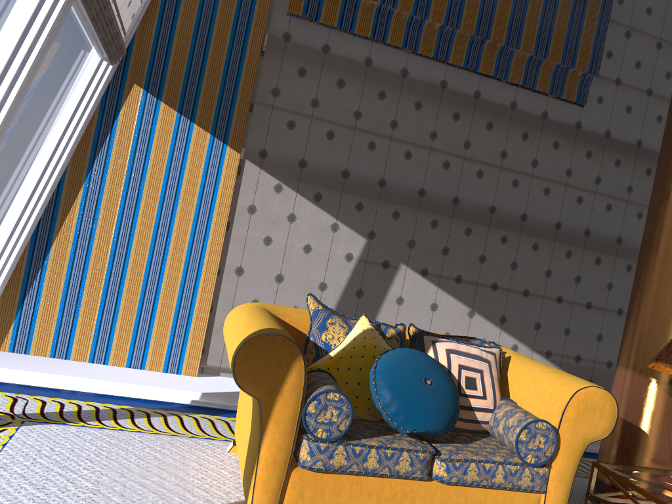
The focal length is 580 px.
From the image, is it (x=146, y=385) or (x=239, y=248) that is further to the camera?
(x=239, y=248)

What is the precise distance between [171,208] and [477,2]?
2875 millimetres

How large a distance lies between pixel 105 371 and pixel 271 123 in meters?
2.13

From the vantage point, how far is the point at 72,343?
4086mm

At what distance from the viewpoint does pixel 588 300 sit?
525 cm

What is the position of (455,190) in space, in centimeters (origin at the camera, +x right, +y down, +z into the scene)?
(89, -56, 484)

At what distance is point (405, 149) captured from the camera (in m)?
4.70

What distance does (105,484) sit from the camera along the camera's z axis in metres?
2.54

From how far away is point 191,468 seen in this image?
288 centimetres

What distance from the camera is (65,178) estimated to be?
401cm

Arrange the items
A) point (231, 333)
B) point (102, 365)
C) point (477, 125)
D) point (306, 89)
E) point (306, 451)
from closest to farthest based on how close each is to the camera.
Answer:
point (306, 451)
point (231, 333)
point (102, 365)
point (306, 89)
point (477, 125)

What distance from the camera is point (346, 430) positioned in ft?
7.94

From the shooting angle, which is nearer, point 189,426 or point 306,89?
point 189,426

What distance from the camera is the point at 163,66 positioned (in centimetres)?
414

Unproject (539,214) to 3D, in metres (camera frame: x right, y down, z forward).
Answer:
(1.66, -0.38, 5.06)

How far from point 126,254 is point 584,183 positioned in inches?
152

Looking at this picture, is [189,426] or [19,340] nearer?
[189,426]

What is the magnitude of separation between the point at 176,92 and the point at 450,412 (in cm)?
296

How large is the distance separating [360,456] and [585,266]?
3.54 meters

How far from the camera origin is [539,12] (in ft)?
15.7

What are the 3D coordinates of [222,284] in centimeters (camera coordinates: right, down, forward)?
(-94, 20, 437)

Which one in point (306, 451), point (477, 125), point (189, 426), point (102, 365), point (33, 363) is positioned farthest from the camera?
point (477, 125)

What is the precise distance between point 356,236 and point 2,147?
74.3 ft
